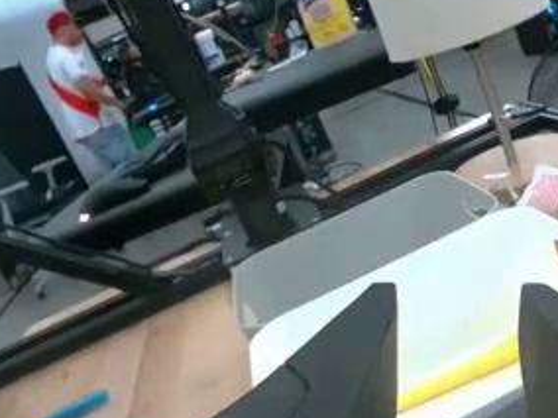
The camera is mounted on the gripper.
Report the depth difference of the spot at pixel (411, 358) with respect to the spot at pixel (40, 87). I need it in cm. approx. -510.9 centimetres
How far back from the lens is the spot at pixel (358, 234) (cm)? approx. 52.7 centimetres
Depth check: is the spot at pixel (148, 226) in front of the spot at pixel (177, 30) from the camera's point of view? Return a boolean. false
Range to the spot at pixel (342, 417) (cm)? approx. 6.2 centimetres
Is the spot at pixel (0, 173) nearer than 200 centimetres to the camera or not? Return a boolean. false
